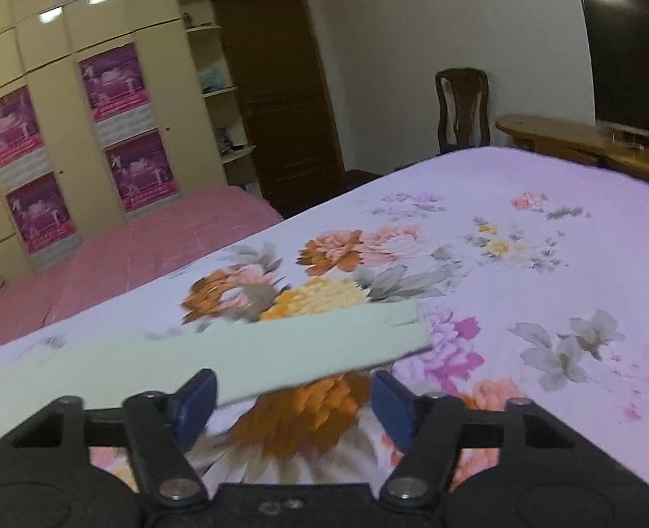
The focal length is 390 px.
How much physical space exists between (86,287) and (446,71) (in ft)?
7.264

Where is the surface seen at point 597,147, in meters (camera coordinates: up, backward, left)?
(0.449, -1.139, -1.027)

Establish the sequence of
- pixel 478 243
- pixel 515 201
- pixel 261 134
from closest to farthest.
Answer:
1. pixel 478 243
2. pixel 515 201
3. pixel 261 134

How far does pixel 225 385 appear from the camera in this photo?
1.018 feet

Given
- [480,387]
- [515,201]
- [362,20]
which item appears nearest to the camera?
[480,387]

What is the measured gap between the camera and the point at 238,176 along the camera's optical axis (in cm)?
293.7

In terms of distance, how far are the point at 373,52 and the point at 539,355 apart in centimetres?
292.9

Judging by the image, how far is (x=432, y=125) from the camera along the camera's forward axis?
2.501 metres

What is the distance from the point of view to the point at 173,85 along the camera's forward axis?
2.202 meters

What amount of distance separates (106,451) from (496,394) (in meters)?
0.306

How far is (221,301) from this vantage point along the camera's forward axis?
1.447ft

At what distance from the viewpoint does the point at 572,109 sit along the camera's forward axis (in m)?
1.525

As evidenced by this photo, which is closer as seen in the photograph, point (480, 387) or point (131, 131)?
point (480, 387)

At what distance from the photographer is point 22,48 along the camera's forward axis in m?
1.573

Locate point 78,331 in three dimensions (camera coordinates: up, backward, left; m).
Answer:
(-0.087, -0.443, 0.331)

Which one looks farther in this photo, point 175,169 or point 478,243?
point 175,169

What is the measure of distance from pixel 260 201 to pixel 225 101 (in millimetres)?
1583

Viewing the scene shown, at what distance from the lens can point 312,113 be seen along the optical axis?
3.274 m

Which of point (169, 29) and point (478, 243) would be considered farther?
point (169, 29)

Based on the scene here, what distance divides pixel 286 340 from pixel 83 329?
1.000 ft

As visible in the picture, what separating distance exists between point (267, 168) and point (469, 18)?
6.665ft

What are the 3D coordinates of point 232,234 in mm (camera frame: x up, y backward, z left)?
(109, -1357, 326)

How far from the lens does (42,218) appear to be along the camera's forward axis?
2019 millimetres
